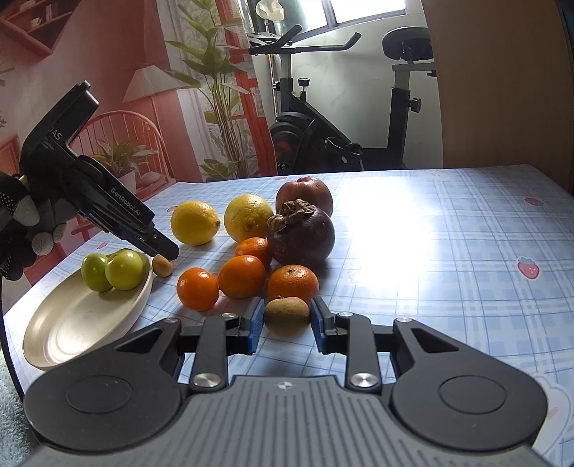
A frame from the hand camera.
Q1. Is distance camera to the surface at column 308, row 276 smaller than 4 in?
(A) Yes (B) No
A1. (B)

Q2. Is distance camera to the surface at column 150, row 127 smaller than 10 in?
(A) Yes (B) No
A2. (B)

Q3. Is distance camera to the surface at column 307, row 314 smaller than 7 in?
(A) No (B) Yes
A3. (B)

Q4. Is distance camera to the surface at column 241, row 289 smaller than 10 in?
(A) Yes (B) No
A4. (A)

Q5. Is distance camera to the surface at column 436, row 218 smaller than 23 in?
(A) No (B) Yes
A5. (B)

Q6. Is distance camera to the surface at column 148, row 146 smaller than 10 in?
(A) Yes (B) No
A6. (B)

